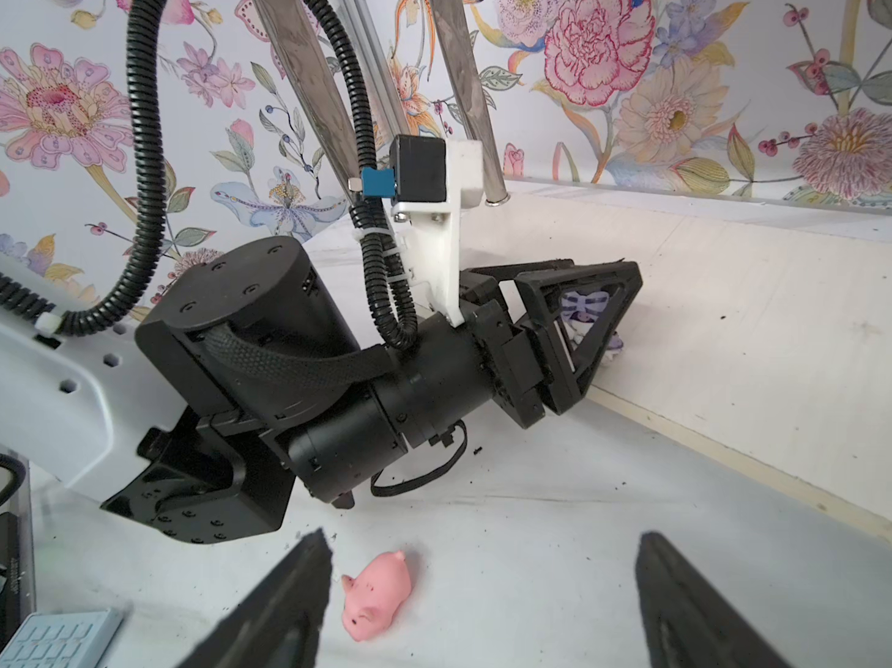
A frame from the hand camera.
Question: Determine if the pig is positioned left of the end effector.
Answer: yes

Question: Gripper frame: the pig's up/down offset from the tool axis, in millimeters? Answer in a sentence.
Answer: Jog 164 millimeters down.

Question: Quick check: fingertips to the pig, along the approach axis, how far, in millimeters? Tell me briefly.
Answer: 91 millimeters ahead.

